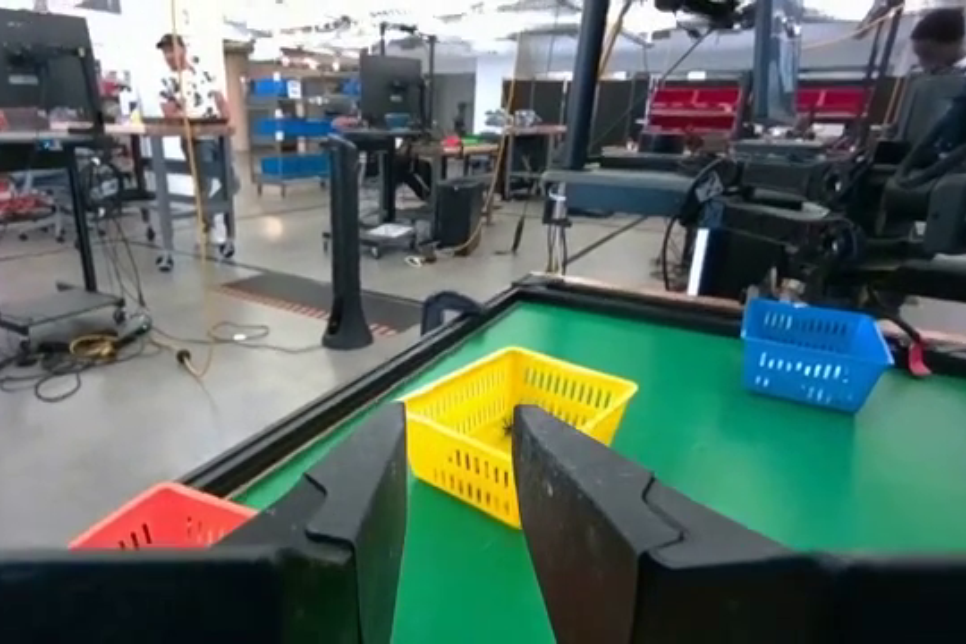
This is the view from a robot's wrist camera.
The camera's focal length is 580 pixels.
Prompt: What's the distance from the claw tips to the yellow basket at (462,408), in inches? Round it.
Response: ~13 in

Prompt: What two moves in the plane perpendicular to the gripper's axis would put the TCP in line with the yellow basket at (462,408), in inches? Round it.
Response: right by 1 in, down by 6 in

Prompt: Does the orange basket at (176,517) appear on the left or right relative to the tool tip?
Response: left

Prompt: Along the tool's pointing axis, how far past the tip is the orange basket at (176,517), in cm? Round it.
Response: ~14 cm

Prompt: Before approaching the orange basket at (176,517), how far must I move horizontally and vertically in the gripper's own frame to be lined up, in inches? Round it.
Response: left by 5 in, down by 5 in

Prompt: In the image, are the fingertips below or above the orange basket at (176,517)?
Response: above

